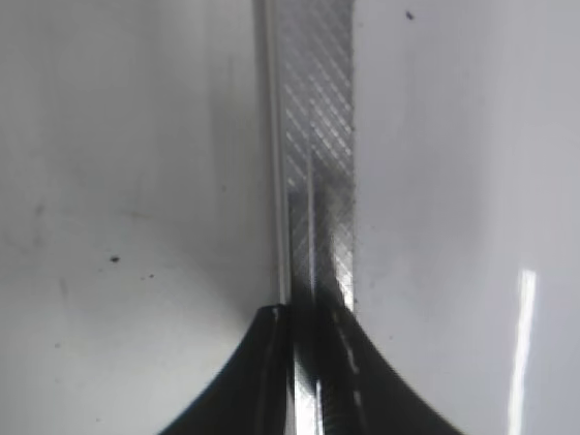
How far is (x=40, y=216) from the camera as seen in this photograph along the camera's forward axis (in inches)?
4.53

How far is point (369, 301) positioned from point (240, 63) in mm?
68

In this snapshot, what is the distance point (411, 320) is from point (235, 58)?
0.081 m

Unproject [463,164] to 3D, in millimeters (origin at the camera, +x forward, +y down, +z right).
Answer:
(128, -13, 44)

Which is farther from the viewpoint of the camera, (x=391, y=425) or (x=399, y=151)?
(x=399, y=151)

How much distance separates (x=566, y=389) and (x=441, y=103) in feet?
0.313

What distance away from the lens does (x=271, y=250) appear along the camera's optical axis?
0.413 feet

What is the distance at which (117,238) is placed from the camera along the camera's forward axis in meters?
0.118

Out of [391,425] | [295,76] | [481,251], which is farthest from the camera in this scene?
[481,251]

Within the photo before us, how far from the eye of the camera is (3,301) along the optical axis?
119mm

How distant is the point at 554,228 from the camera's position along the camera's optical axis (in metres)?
0.138

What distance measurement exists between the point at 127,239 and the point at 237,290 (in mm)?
29

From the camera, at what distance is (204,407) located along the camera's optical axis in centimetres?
7.8

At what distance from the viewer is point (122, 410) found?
0.131 m

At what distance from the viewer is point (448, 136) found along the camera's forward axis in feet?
0.412

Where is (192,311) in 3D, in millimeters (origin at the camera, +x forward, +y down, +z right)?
(126, 23, -24)

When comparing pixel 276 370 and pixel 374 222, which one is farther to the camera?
pixel 374 222

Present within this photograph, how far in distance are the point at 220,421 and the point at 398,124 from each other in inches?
3.13

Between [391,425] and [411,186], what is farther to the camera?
[411,186]

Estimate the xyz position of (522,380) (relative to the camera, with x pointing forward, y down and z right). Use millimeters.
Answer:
(150, 47, 67)

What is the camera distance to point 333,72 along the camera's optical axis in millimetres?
111

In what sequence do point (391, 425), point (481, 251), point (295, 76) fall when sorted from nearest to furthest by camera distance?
point (391, 425), point (295, 76), point (481, 251)
